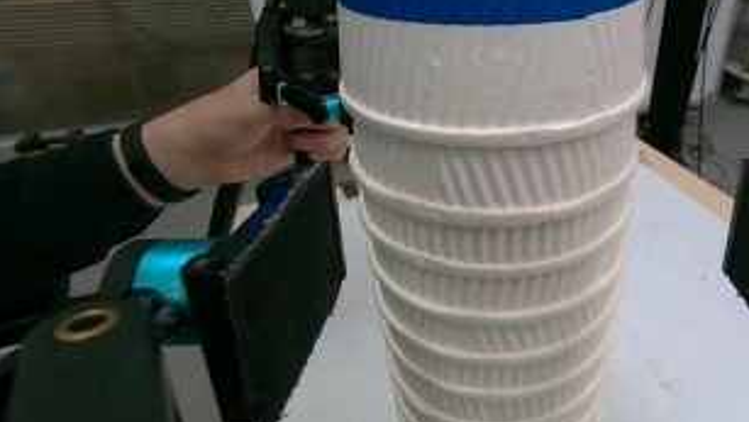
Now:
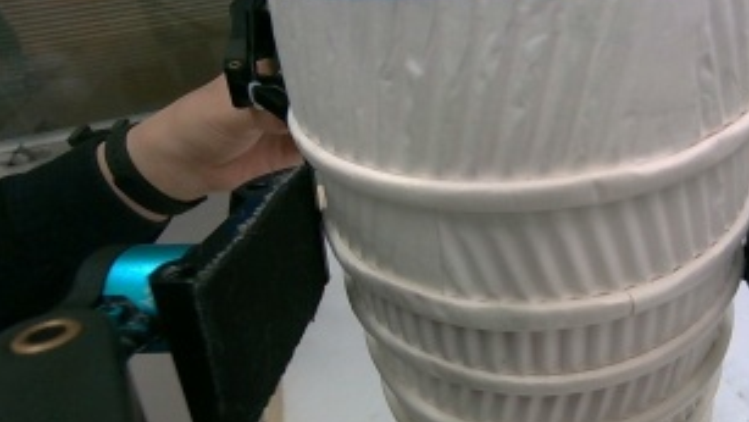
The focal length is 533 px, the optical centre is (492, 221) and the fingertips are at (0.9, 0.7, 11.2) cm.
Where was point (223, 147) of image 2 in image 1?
[235, 141]
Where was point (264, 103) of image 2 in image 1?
[290, 99]
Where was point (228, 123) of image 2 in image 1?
[243, 119]
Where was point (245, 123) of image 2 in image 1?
[261, 119]
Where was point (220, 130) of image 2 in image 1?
[235, 125]
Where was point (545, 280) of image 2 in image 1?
[500, 194]
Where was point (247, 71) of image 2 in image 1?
[276, 74]
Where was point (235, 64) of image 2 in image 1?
[267, 68]
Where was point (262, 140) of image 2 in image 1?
[266, 138]
